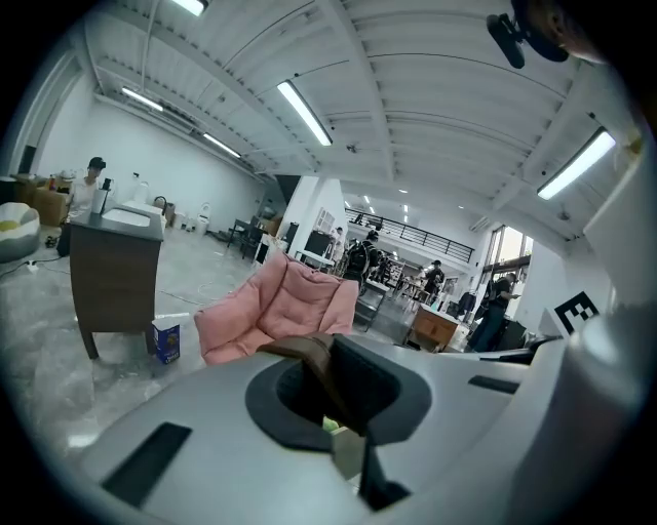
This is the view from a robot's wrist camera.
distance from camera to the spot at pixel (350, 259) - 2.29 metres.
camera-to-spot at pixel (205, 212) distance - 3.88 metres.
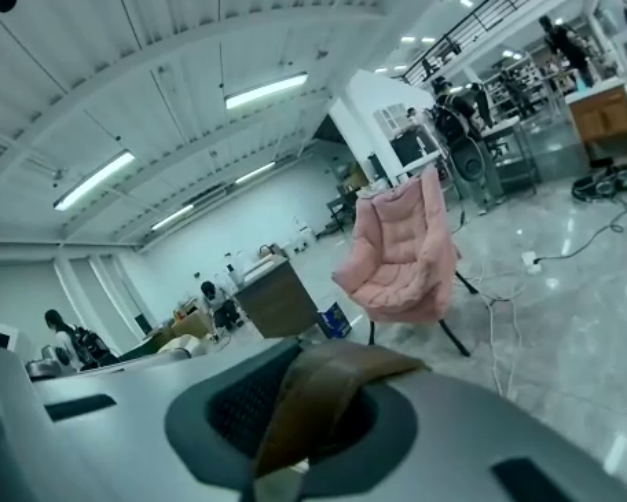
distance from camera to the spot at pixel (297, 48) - 1.96 metres.
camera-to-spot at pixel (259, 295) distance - 1.40 metres.
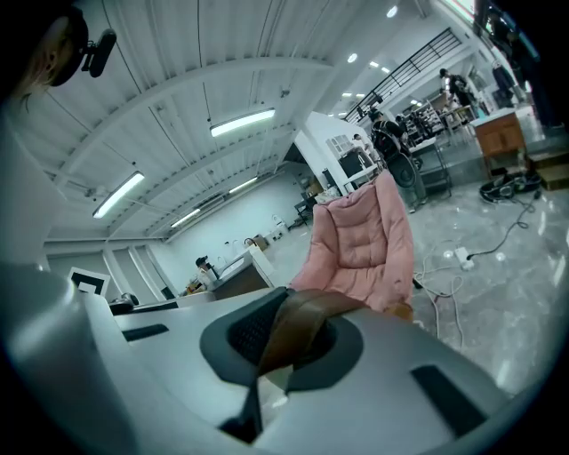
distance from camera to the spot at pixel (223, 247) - 4.23 metres.
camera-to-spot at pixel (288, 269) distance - 2.35 metres.
